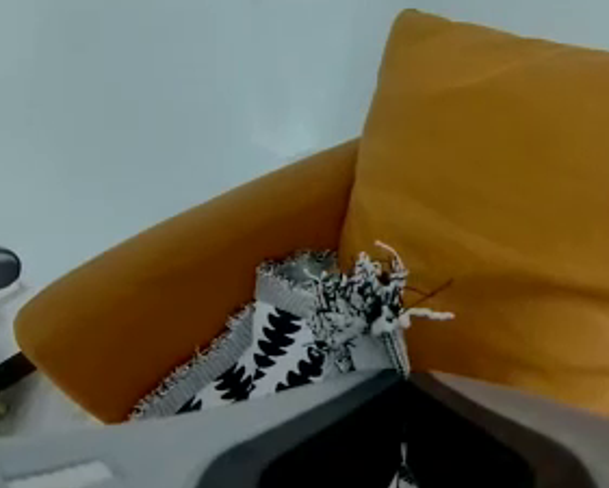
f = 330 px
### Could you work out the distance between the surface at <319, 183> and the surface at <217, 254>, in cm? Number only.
16.4

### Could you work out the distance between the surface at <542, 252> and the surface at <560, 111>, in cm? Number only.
10.2

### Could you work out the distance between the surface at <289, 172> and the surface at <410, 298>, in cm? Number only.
26.3

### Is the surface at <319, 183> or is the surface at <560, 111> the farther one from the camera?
surface at <319, 183>

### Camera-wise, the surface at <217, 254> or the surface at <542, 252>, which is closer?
surface at <542, 252>

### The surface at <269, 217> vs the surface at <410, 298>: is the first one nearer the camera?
nope

